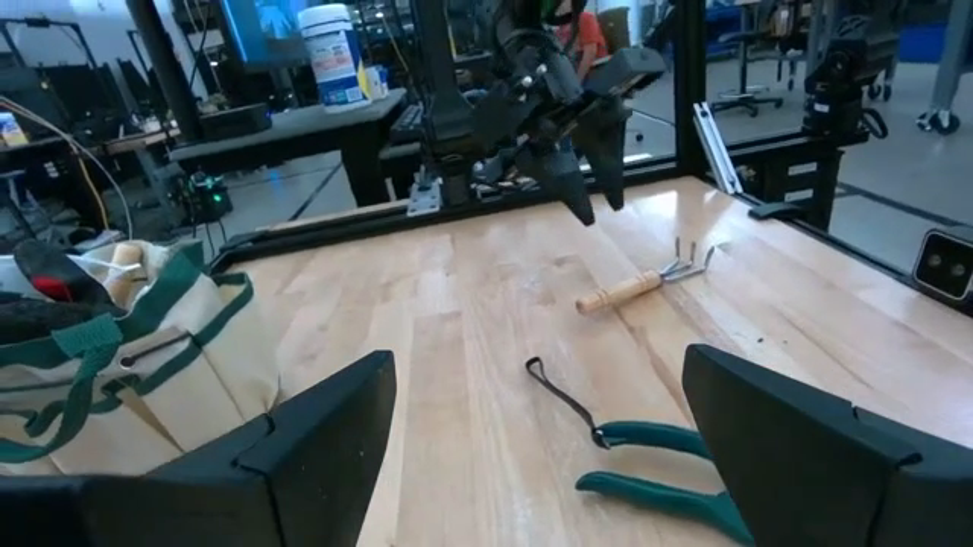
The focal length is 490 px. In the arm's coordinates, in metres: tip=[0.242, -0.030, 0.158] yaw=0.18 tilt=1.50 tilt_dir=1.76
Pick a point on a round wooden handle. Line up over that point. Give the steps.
Round wooden handle: pixel (610, 297)
Spot straight below the gripper: below the picture
Gap right in the picture ~ 0.073 m
Gap up in the picture ~ 0.306 m
Picture right, in the arm's axes = (cos(yaw), sin(yaw)) = (cos(0.18), sin(0.18)) = (0.984, 0.179)
Picture up, in the arm's axes = (-sin(yaw), cos(yaw)) = (-0.179, 0.984)
Move = gap right * picture right + gap up * picture up = 0.073 * (0.984, 0.179) + 0.306 * (-0.179, 0.984) = (0.017, 0.314) m
Target = tip + move = (0.242, -0.030) + (0.017, 0.314) = (0.259, 0.284) m
Distance to move = sqrt(0.017**2 + 0.314**2) = 0.314 m
Lined up before the move (within 0.02 m)? 0.314 >= 0.02, so no
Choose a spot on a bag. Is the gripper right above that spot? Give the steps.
Bag: pixel (137, 385)
Spot straight below the gripper: below the picture
Gap right in the picture ~ -0.227 m
Gap up in the picture ~ 0.136 m
Picture right, in the arm's axes = (cos(yaw), sin(yaw)) = (cos(0.18), sin(0.18)) = (0.984, 0.179)
Picture up, in the arm's axes = (-sin(yaw), cos(yaw)) = (-0.179, 0.984)
Move = gap right * picture right + gap up * picture up = -0.227 * (0.984, 0.179) + 0.136 * (-0.179, 0.984) = (-0.248, 0.093) m
Target = tip + move = (0.242, -0.030) + (-0.248, 0.093) = (-0.006, 0.063) m
Distance to move = sqrt((-0.248)**2 + 0.093**2) = 0.265 m
Lined up (within 0.02 m)? 0.265 >= 0.02, so no
